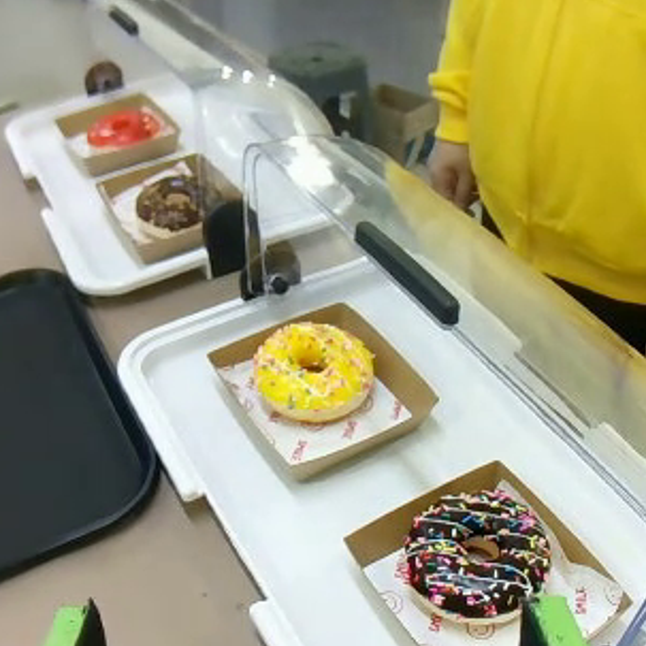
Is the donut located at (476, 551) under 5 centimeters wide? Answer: No.
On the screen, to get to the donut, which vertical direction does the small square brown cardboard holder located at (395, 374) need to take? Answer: down
